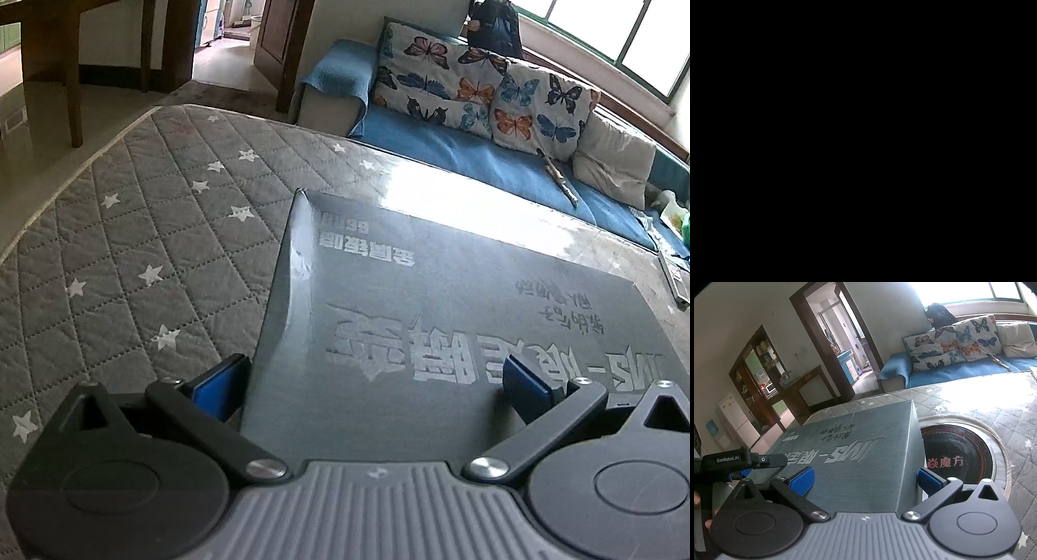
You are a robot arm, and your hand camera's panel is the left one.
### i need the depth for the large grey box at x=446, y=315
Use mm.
~163 mm

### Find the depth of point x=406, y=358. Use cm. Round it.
~14 cm

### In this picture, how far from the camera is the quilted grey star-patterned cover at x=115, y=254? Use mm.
~319 mm

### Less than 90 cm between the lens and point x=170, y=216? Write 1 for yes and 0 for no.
1

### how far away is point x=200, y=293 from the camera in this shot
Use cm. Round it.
~32 cm

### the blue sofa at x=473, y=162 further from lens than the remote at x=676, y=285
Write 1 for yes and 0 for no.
1

